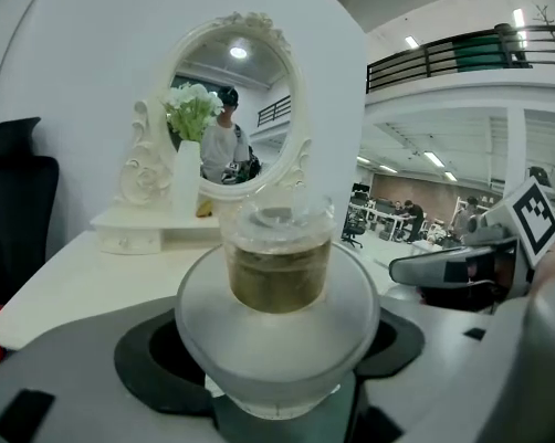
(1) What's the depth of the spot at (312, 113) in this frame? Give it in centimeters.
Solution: roughly 60.8 centimeters
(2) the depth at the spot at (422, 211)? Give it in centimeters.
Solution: roughly 458.7 centimeters
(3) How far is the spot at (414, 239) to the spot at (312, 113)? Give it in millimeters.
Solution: roughly 6466 millimeters
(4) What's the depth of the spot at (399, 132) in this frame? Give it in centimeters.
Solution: roughly 304.1 centimeters
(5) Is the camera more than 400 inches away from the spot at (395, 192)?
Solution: no
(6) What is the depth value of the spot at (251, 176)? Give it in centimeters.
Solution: roughly 58.2 centimeters
